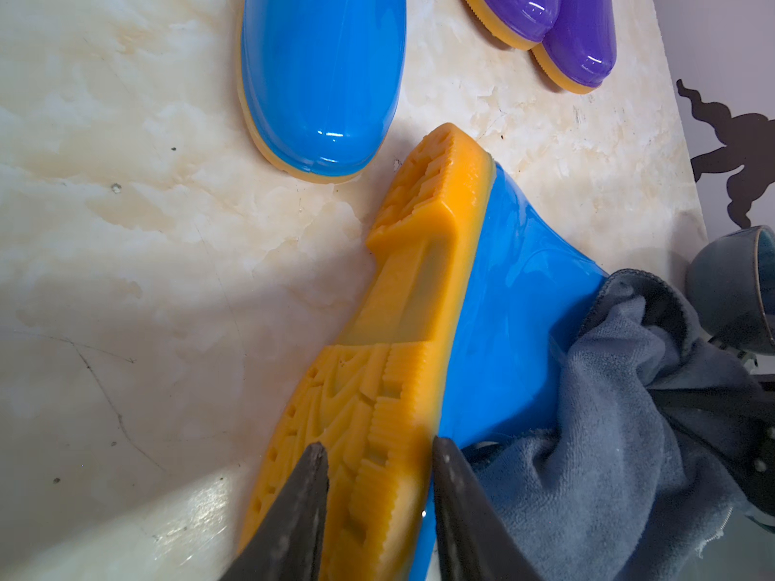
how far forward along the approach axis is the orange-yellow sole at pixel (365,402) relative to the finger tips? about 0.017 m
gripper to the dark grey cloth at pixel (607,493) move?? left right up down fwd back right 0.113 m, then down 0.069 m, then forward 0.033 m
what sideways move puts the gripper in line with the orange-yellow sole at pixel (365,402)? left 0.003 m
